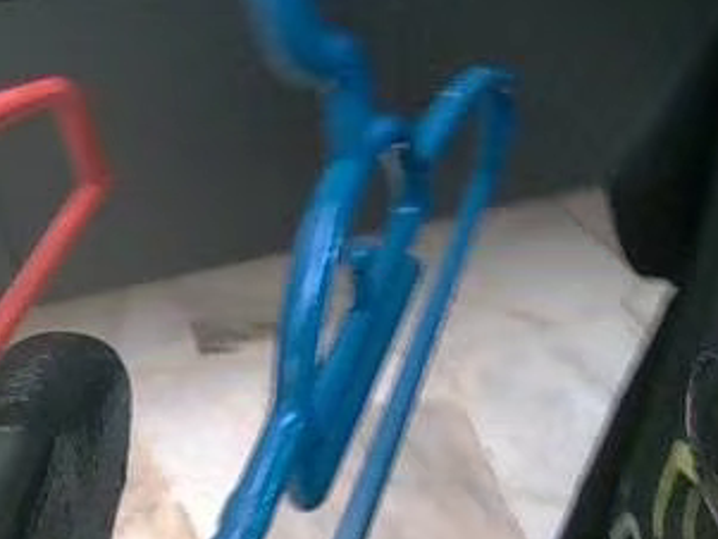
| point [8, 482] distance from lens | 0.07 metres |
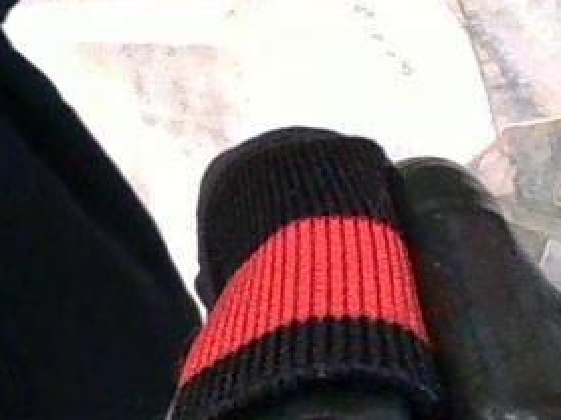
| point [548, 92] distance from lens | 0.85 metres |
